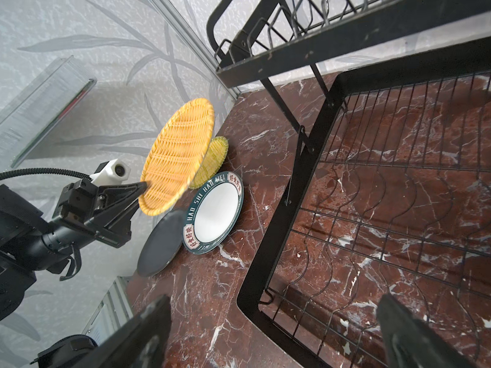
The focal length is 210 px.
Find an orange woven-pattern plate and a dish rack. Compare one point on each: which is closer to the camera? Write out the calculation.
Orange woven-pattern plate: pixel (179, 147), depth ≈ 33.1 cm
Dish rack: pixel (425, 206), depth ≈ 27.2 cm
Depths: 27.2 < 33.1
Answer: dish rack
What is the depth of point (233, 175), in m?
0.519
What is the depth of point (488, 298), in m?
0.204
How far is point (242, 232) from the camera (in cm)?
43.8
